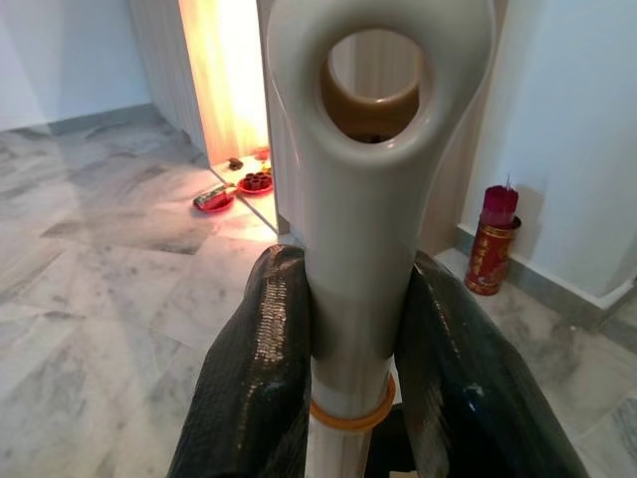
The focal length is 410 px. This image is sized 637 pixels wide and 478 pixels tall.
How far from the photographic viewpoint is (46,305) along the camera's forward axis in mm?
1132

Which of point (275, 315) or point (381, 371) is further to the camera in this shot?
point (381, 371)

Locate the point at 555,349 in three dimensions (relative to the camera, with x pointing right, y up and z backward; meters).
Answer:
(0.572, -0.273, -0.991)

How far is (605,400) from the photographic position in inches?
34.67

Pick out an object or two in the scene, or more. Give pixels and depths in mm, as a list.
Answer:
- broom handle (370, 199): 63 mm

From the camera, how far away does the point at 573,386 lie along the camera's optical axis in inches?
35.66

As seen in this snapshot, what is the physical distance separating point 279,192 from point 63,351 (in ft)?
2.368

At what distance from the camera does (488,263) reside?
1082mm

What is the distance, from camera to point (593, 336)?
102.5 cm

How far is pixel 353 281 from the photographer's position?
0.238 feet

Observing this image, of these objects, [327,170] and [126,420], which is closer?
[327,170]

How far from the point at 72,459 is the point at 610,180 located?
126.0 cm

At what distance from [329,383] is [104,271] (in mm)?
1343

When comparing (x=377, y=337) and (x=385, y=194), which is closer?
(x=385, y=194)

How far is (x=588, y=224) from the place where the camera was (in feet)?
3.090

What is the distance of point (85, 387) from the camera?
0.922 meters

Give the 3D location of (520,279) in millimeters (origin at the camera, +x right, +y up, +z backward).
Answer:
(560, -118, -1150)
